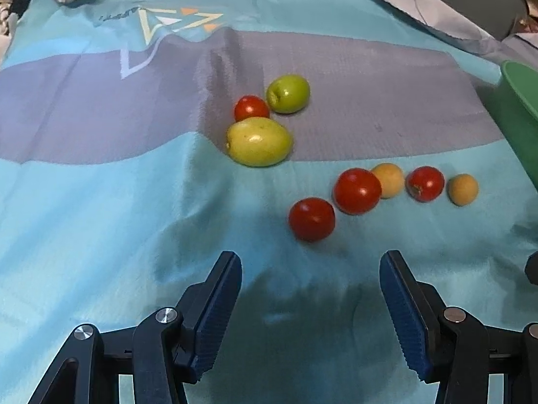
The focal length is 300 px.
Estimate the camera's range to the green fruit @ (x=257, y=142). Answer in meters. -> approx. 0.195 m
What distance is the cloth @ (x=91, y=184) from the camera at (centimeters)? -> approx. 16.8 cm
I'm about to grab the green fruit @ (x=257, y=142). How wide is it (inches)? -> approx. 1.8 in
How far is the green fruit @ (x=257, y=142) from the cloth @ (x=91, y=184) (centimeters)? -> approx. 12.4 cm
